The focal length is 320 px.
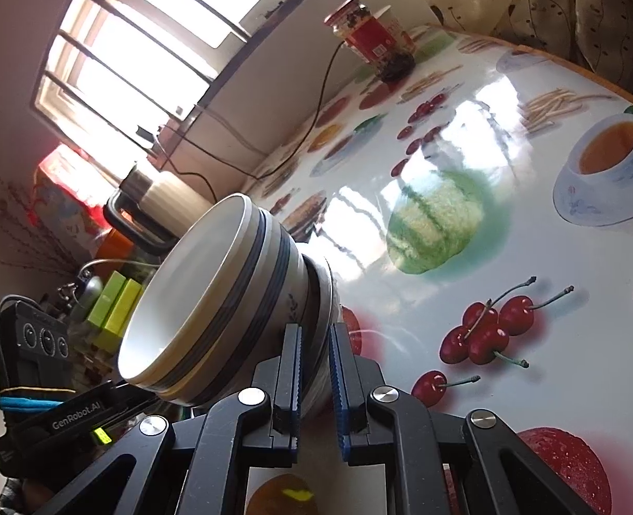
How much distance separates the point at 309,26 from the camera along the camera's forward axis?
530mm

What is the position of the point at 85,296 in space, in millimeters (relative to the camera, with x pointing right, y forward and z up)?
(-576, 638, -103)

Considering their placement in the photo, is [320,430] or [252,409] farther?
[320,430]

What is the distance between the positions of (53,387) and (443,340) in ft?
0.835

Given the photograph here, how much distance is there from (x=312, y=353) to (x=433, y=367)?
0.191 feet

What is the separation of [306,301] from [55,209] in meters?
0.949

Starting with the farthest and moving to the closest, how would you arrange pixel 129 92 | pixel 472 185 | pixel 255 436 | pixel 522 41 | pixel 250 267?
pixel 129 92 > pixel 522 41 > pixel 472 185 > pixel 250 267 > pixel 255 436

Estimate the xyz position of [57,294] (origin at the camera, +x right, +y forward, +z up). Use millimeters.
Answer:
(-692, 641, -105)

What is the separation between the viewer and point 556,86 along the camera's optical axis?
153mm

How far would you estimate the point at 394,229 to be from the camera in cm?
21.9

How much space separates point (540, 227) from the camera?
0.421ft

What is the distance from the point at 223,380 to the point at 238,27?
70.5 cm

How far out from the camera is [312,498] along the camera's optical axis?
13.3cm

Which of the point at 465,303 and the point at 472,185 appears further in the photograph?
the point at 472,185

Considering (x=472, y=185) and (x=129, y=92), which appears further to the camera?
(x=129, y=92)

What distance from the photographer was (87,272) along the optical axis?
680mm

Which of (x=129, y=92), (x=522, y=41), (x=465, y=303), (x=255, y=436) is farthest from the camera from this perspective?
(x=129, y=92)

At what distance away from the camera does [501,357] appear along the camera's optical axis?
0.368 feet

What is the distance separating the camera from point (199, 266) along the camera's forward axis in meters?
0.185

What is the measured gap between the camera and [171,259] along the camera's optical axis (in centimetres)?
19.1

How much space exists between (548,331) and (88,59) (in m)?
1.107

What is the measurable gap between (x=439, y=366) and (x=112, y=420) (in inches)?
6.85

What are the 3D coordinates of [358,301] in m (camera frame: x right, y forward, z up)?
(0.028, 0.205, -0.028)
